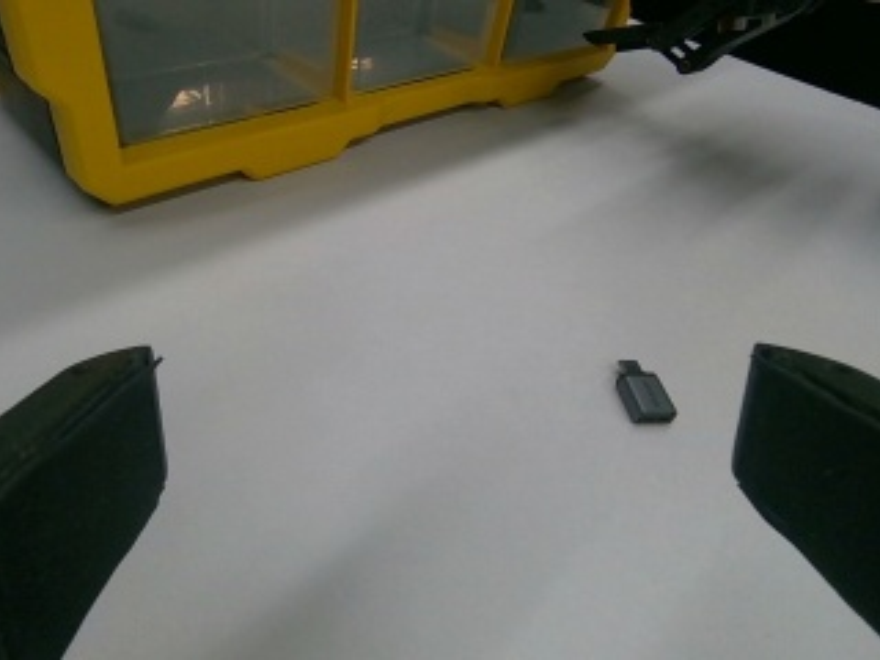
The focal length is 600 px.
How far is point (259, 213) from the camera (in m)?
0.267
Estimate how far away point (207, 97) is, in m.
0.258
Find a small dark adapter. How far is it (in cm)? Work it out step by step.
Location: (644, 400)
Edge pixels: (626, 361), (657, 422)
Span in the image = √((657 - 626)² + (422 - 361)²) = 68 px
Actual span ≈ 2.5 cm
Distance = focal length × actual span / span in the image = 600 × 2.5 / 68 = 22.1 cm
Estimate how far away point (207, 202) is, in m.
0.268
